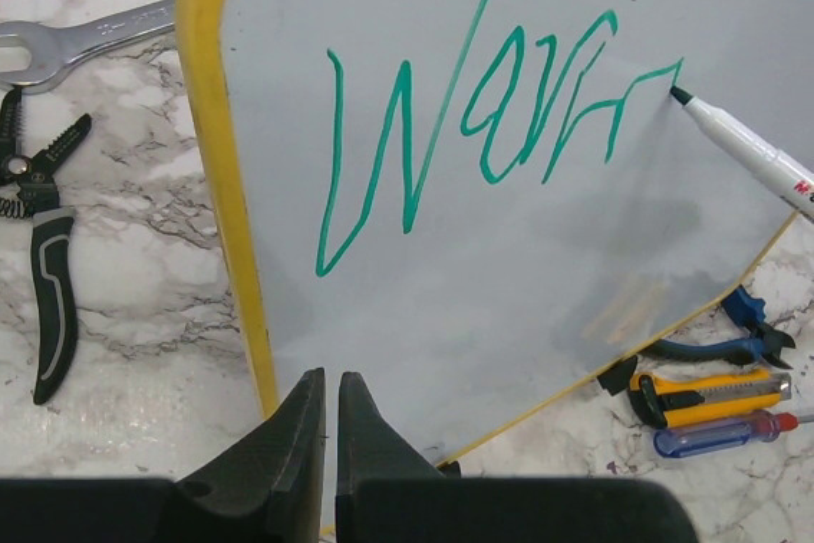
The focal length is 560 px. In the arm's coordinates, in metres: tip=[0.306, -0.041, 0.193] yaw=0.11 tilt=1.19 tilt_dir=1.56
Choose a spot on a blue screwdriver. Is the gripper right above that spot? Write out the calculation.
Blue screwdriver: at (685, 441)
Going straight down, the gripper lands at: (255, 438)
Gap right in the image ≈ 0.284 m
Gap up in the image ≈ 0.003 m
Image right, in the arm's axes = (cos(yaw), sin(yaw)) = (cos(0.11), sin(0.11)) = (0.994, 0.110)
Image up, in the arm's axes = (-sin(yaw), cos(yaw)) = (-0.110, 0.994)
Move = gap right × image right + gap up × image up = 0.284 × (0.994, 0.110) + 0.003 × (-0.110, 0.994) = (0.282, 0.034) m
Goal = tip + move = (0.306, -0.041) + (0.282, 0.034) = (0.588, -0.007) m
Length of the move = √(0.282² + 0.034²) = 0.284 m
Lined up (within 0.02 m)? 0.284 ≥ 0.02, so no
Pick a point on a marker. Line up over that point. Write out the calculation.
Marker: at (774, 168)
Going straight down, the gripper lands at: (255, 438)
Gap right in the image ≈ 0.124 m
Gap up in the image ≈ 0.063 m
Image right, in the arm's axes = (cos(yaw), sin(yaw)) = (cos(0.11), sin(0.11)) = (0.994, 0.110)
Image up, in the arm's axes = (-sin(yaw), cos(yaw)) = (-0.110, 0.994)
Move = gap right × image right + gap up × image up = 0.124 × (0.994, 0.110) + 0.063 × (-0.110, 0.994) = (0.116, 0.076) m
Goal = tip + move = (0.306, -0.041) + (0.116, 0.076) = (0.422, 0.035) m
Length of the move = √(0.116² + 0.076²) = 0.139 m
Lined up before moving (within 0.02 m)? 0.139 ≥ 0.02, so no
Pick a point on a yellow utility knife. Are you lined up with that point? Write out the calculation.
Yellow utility knife: at (662, 402)
Going straight down, the gripper lands at: (255, 438)
Gap right in the image ≈ 0.269 m
Gap up in the image ≈ 0.028 m
Image right, in the arm's axes = (cos(yaw), sin(yaw)) = (cos(0.11), sin(0.11)) = (0.994, 0.110)
Image up, in the arm's axes = (-sin(yaw), cos(yaw)) = (-0.110, 0.994)
Move = gap right × image right + gap up × image up = 0.269 × (0.994, 0.110) + 0.028 × (-0.110, 0.994) = (0.264, 0.057) m
Goal = tip + move = (0.306, -0.041) + (0.264, 0.057) = (0.570, 0.016) m
Length of the move = √(0.264² + 0.057²) = 0.270 m
Lined up (within 0.02 m)? 0.270 ≥ 0.02, so no
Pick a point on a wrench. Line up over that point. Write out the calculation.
Wrench: at (56, 48)
Going straight down, the gripper lands at: (255, 438)
Gap right in the image ≈ -0.131 m
Gap up in the image ≈ 0.221 m
Image right, in the arm's axes = (cos(yaw), sin(yaw)) = (cos(0.11), sin(0.11)) = (0.994, 0.110)
Image up, in the arm's axes = (-sin(yaw), cos(yaw)) = (-0.110, 0.994)
Move = gap right × image right + gap up × image up = -0.131 × (0.994, 0.110) + 0.221 × (-0.110, 0.994) = (-0.155, 0.205) m
Goal = tip + move = (0.306, -0.041) + (-0.155, 0.205) = (0.151, 0.164) m
Length of the move = √((-0.155)² + 0.205²) = 0.257 m
Lined up before moving (within 0.02 m)? 0.257 ≥ 0.02, so no
